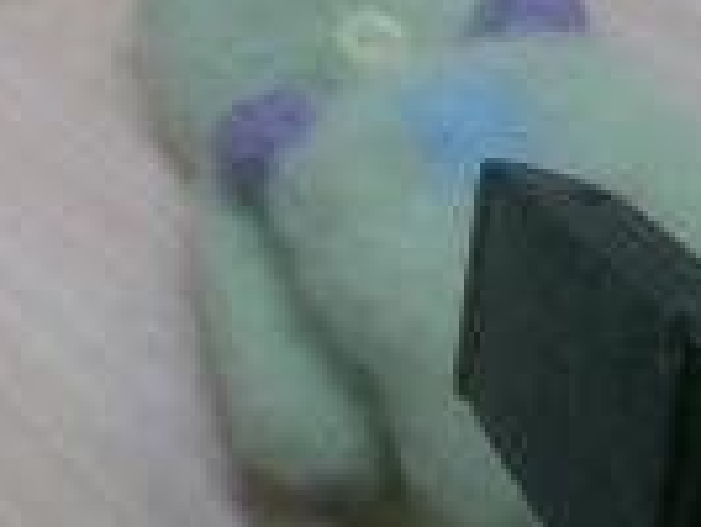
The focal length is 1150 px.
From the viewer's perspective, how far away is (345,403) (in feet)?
0.480

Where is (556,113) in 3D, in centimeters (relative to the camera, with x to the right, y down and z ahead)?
(2.5, -1.9, 15.5)

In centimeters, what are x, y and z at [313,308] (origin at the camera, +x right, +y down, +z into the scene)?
(-0.5, 0.6, 15.1)

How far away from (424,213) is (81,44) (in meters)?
0.077

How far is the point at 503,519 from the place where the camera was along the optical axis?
11.5 centimetres

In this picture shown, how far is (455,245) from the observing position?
14.4 cm

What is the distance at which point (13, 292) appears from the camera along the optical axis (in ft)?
0.546

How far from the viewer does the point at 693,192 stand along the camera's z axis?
144mm

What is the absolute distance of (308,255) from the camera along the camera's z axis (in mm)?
150

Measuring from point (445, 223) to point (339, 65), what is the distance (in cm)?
4.2

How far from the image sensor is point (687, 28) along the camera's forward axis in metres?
0.203

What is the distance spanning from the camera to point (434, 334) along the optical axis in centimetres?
14.0

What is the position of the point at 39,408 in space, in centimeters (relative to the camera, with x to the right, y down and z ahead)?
(-4.3, 2.1, 15.8)

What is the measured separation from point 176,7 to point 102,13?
23mm

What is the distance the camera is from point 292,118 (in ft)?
0.528
